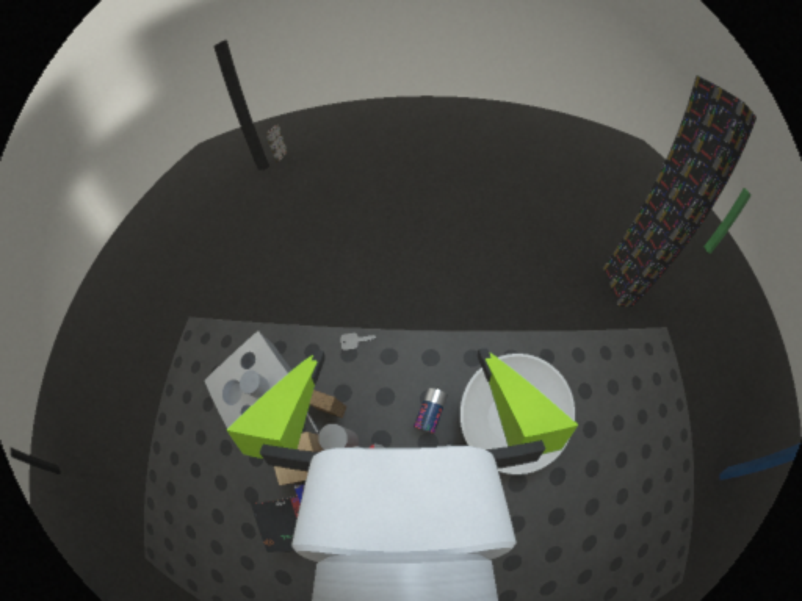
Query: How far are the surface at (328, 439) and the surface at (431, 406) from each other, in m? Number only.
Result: 0.120
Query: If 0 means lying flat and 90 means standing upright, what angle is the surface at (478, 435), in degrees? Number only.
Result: 43
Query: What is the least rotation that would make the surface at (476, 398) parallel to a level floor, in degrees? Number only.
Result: 44
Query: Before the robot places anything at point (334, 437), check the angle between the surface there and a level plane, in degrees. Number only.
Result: 1
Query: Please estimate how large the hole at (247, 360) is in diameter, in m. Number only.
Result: 0.026
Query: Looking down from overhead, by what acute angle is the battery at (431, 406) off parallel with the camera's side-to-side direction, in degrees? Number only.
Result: 69
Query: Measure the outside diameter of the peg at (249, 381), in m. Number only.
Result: 0.029
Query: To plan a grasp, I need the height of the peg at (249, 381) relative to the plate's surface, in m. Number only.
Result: 0.024
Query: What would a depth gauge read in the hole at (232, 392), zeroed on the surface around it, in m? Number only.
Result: 0.013
